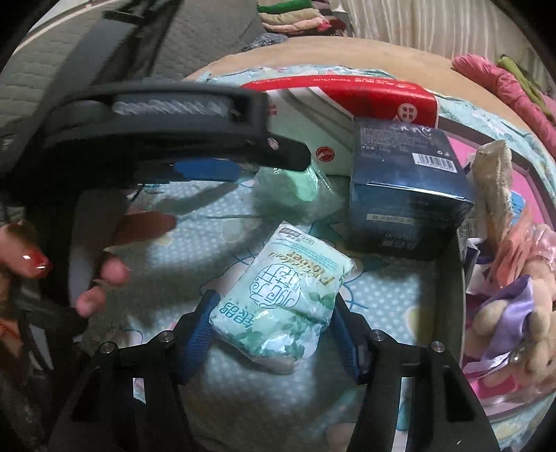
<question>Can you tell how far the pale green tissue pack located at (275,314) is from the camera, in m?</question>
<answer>0.091 m</answer>
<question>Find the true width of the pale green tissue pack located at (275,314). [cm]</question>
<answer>4.9 cm</answer>
